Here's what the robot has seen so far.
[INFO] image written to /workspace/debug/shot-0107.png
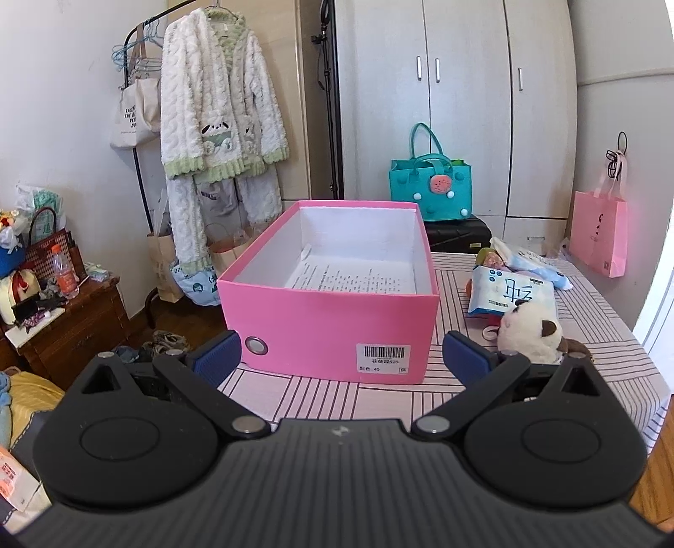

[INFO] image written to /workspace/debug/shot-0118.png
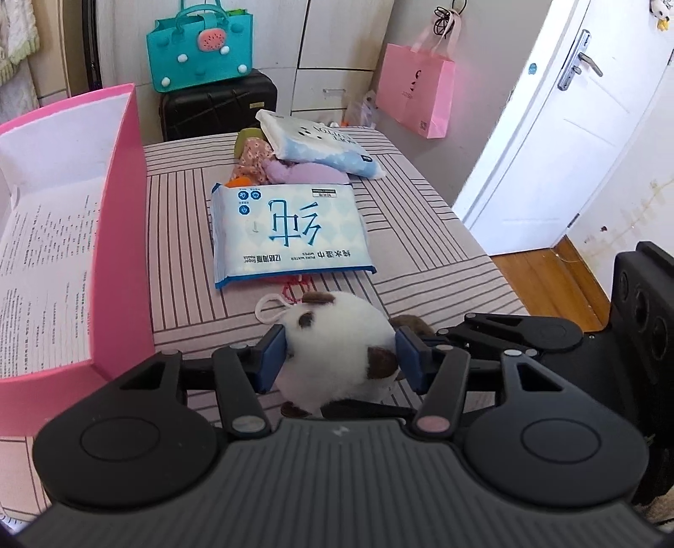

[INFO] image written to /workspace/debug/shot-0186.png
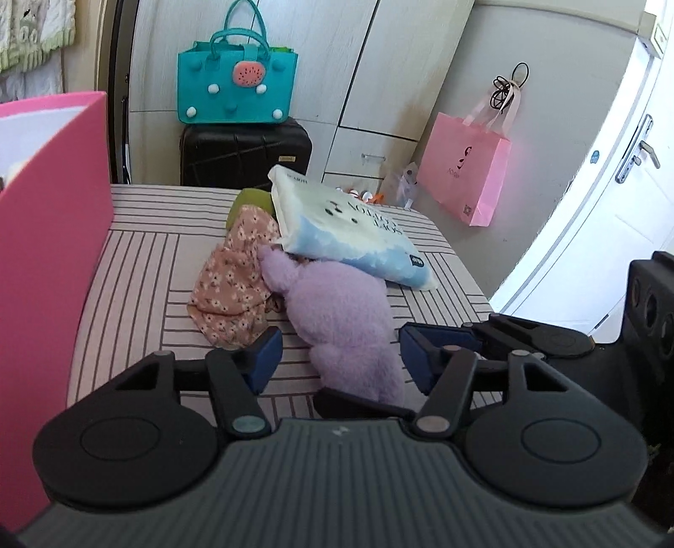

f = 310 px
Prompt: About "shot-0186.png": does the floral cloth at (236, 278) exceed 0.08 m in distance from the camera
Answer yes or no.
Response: yes

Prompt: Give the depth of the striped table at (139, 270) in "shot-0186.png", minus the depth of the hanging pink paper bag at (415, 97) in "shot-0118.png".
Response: -0.681 m

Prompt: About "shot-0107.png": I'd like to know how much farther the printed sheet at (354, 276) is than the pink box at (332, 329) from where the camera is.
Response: ~0.226 m

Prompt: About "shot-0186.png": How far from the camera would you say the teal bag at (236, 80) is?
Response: ~0.626 m

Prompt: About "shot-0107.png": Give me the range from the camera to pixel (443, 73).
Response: ~1.000 m

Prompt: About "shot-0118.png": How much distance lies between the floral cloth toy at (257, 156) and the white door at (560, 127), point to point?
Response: ~0.984 m

